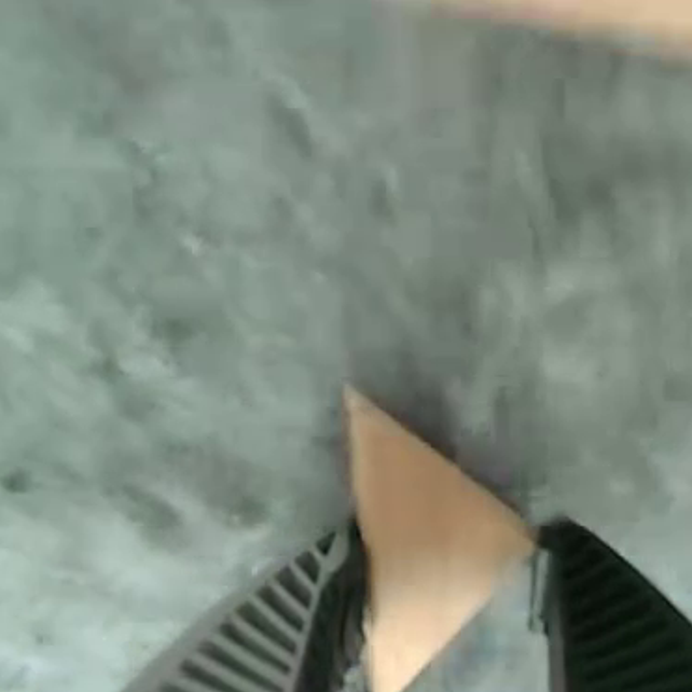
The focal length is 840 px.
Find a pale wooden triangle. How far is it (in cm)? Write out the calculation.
Pixel: (407, 484)
Edges: (366, 549), (534, 535)
Size in the image = √((534 - 366)² + (549 - 535)²) = 169 px
Real size ≈ 2.4 cm
Depth = focal length × real size / size in the image = 840 × 2.4 / 169 = 11.9 cm
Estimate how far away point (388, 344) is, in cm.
11.0
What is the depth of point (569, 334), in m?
0.110
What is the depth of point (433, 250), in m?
0.105
